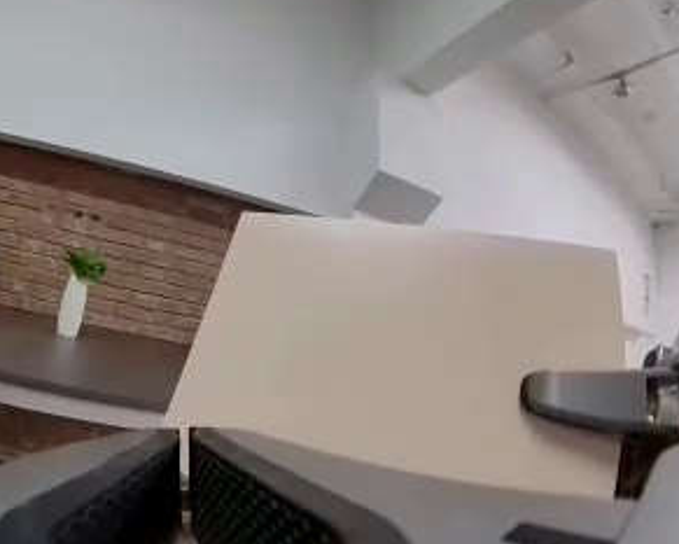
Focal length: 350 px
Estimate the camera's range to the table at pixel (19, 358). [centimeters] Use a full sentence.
The table at pixel (19, 358) appears at a camera distance of 51.8 cm.

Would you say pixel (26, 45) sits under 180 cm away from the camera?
Yes.

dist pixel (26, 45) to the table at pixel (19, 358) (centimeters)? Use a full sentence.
A straight line from pixel (26, 45) to the table at pixel (19, 358) would be 136.2 cm long.

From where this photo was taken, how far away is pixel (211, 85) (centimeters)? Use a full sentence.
Seen from the camera, pixel (211, 85) lies at a depth of 137.5 cm.

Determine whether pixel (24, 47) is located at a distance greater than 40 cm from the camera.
Yes.

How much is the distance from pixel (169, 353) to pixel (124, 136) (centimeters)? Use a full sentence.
Going straight from pixel (169, 353) to pixel (124, 136) covers 88.2 cm.

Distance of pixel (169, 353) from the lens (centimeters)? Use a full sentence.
Pixel (169, 353) is at a depth of 110.6 cm.

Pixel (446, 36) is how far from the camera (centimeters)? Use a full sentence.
Along the camera's viewing axis, pixel (446, 36) is 148.4 cm out.

